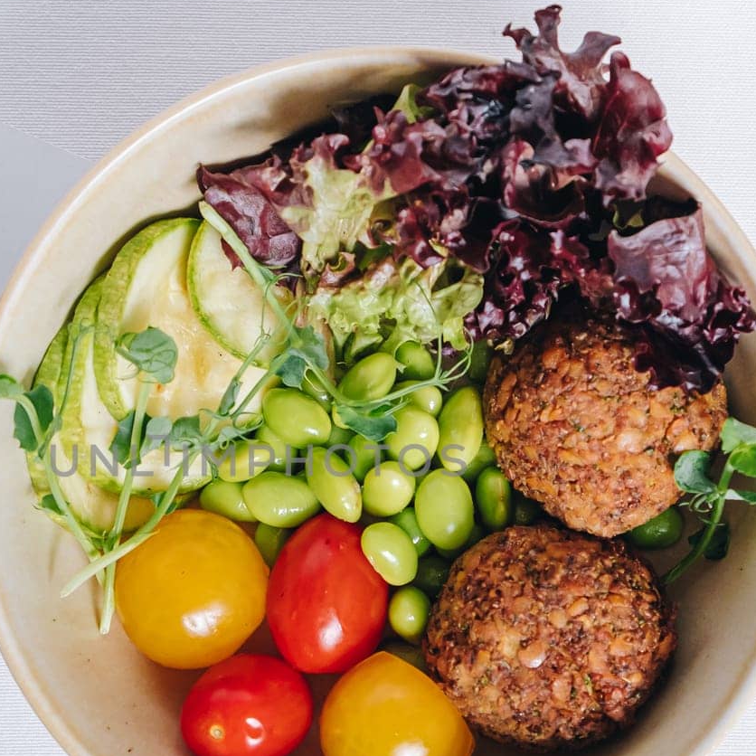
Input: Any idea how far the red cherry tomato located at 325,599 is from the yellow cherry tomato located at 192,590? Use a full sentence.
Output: Taking depth into account, the red cherry tomato located at 325,599 and the yellow cherry tomato located at 192,590 are 1.1 inches apart.
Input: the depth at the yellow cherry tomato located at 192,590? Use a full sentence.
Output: The distance from the camera to the yellow cherry tomato located at 192,590 is 11.1 inches.
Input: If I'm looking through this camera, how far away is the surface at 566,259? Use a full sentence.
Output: Looking through the camera, the surface at 566,259 is about 10.1 inches away.
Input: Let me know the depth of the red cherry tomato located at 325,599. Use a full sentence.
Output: Looking through the camera, the red cherry tomato located at 325,599 is about 11.1 inches away.
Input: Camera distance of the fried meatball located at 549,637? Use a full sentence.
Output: The fried meatball located at 549,637 appears at a camera distance of 10.3 inches.
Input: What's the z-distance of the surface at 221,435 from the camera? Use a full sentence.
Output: Looking through the camera, the surface at 221,435 is about 11.3 inches away.
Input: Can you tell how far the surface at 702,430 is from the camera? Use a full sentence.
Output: Measured from the camera, the surface at 702,430 is 10.2 inches away.
